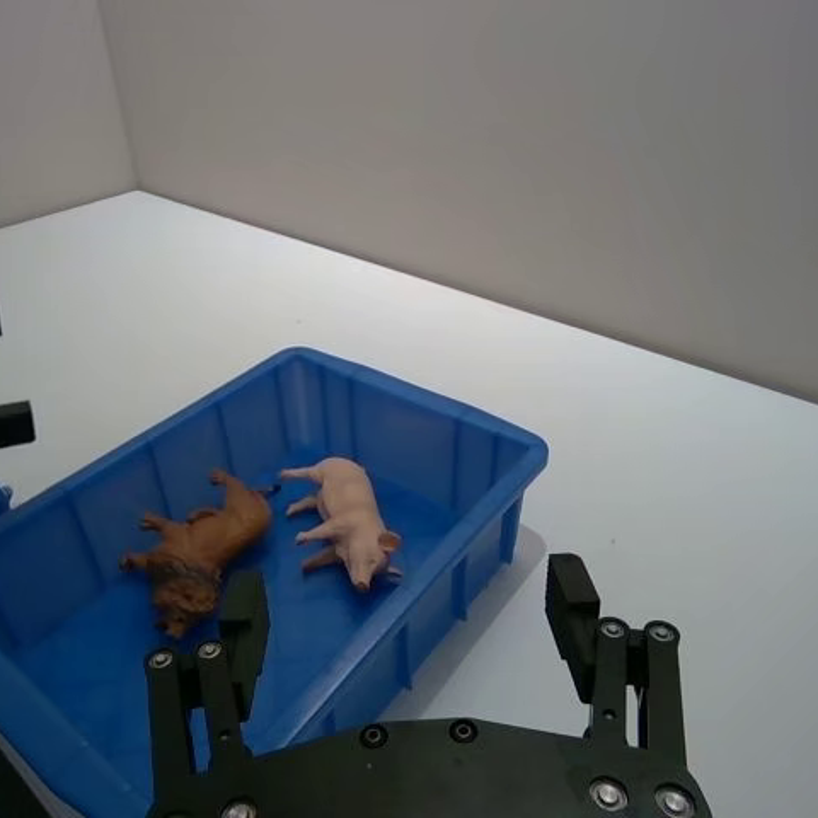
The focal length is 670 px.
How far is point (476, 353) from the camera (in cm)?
54.4
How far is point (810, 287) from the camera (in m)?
0.454
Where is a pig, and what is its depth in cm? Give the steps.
Pixel: (362, 544)
Edges: (297, 538), (379, 514)
Span in pixels = √((379 − 297)² + (538 − 514)²) = 85 px
True span ≈ 4.4 cm
Distance = focal length × true span / span in pixels = 670 × 4.4 / 85 = 34.7 cm
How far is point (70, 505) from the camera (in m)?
0.315
